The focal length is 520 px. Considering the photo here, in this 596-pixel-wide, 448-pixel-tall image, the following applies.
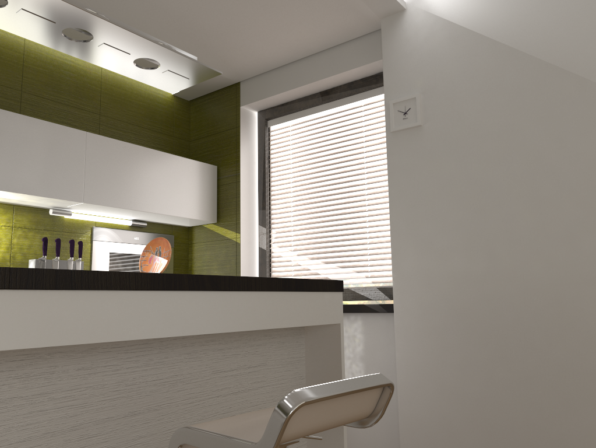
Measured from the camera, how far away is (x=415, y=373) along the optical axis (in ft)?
8.76

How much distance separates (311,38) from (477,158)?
4.37ft

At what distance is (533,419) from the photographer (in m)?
2.30

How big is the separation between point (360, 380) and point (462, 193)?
1625 millimetres

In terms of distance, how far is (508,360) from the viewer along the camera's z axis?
2399 mm

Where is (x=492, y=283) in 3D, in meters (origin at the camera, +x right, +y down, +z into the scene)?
(0.93, 0.28, 2.48)

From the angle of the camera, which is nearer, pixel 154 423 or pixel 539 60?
pixel 154 423

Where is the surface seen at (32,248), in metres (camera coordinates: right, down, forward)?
(-1.58, 0.14, 3.08)

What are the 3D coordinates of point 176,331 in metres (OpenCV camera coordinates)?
(-0.38, 0.33, 1.62)

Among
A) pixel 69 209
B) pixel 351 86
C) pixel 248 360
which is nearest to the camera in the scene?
pixel 248 360

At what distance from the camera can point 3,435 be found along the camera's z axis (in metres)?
1.38

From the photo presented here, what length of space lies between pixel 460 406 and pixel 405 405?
11.7 inches

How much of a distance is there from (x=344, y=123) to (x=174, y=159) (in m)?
9.89

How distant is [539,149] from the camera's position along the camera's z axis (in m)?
2.41

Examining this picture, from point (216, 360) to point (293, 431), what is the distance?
929 millimetres

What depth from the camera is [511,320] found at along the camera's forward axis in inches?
94.8

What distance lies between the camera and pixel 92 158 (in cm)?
309

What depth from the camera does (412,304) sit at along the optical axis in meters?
2.72

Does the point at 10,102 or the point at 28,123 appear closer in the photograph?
the point at 28,123

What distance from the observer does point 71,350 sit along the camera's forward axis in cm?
156

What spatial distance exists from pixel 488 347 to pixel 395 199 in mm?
898

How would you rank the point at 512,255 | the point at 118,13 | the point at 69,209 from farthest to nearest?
the point at 69,209 > the point at 118,13 > the point at 512,255

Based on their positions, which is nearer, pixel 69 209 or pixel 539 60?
pixel 539 60
